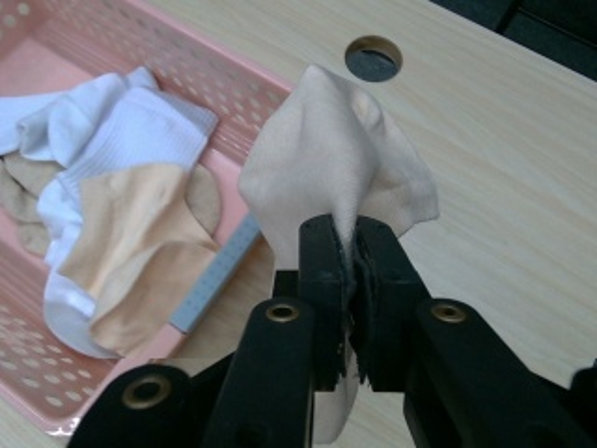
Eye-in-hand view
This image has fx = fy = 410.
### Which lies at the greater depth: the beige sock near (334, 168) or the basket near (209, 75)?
The basket.

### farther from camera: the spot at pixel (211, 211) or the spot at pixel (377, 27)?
The spot at pixel (377, 27), by depth.

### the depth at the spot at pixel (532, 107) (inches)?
It's 13.1 inches away.

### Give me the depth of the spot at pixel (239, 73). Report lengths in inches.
Roughly 9.8 inches.

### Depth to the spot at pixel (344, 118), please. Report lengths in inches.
5.1 inches or so.

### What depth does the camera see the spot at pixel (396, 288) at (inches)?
Maybe 3.0 inches.

